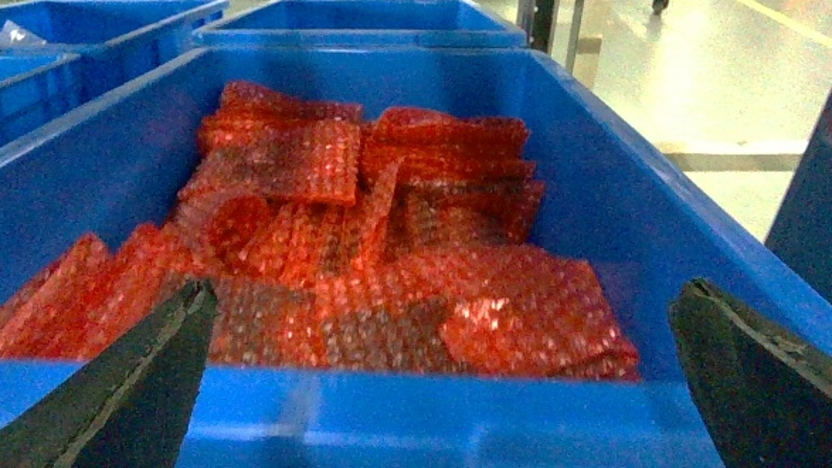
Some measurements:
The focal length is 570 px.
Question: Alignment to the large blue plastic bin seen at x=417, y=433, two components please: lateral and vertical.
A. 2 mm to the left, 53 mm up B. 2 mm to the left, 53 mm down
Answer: B

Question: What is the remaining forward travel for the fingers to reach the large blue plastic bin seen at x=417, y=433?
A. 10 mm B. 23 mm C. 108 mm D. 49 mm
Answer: A

